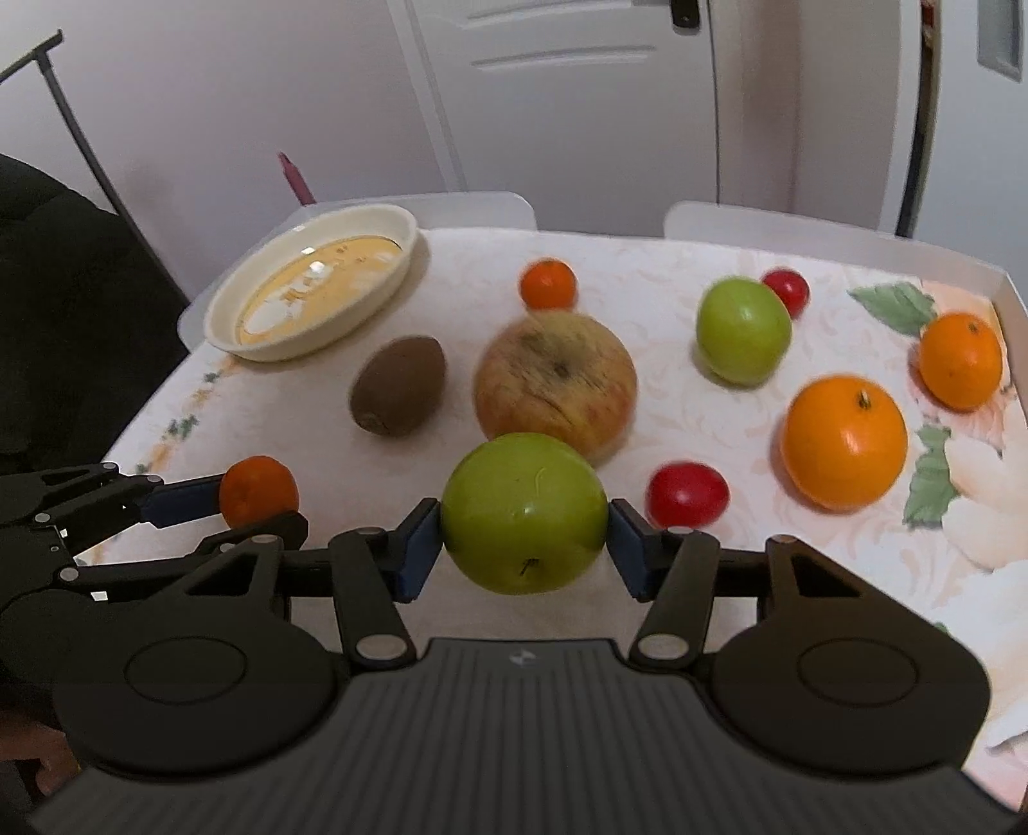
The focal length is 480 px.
**Question:** Loading items starting from the right side of the image, is the kiwi at (398, 390) loaded before or after the little red fruit at (687, 494)?
**Answer:** after

**Question:** If the goal is to get the little red fruit at (687, 494) nearer the photo's vertical midline, should I tap its left or right side?
**Answer:** right

**Question:** If a grayscale depth render shows close things white and distant things black, which would be blacker, the little red fruit at (687, 494) or the green apple at (522, 505)?
**Answer:** the little red fruit

**Question:** Would the little red fruit at (687, 494) need a longer hook than the green apple at (522, 505) to pull it in to the camera?
**Answer:** yes

